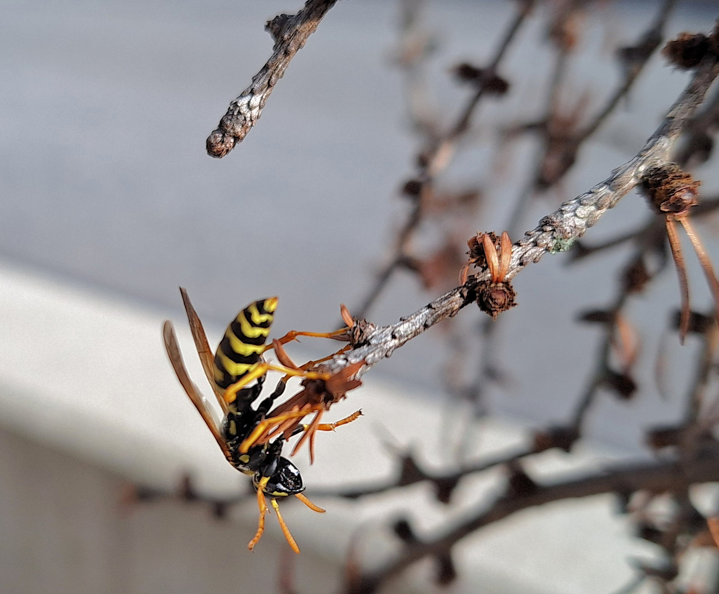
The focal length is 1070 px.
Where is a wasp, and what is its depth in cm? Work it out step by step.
Position in the image: (242, 395)
Edge pixels: (182, 287), (298, 551)
Span in pixels = √((298 − 182)² + (551 − 287)²) = 288 px
Physical span ≈ 2.0 cm
Distance from the camera = focal length × physical span / span in pixels = 1070 × 2.0 / 288 = 7.4 cm
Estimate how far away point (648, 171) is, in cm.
5.4
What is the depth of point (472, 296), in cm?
5.2
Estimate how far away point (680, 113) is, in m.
0.056
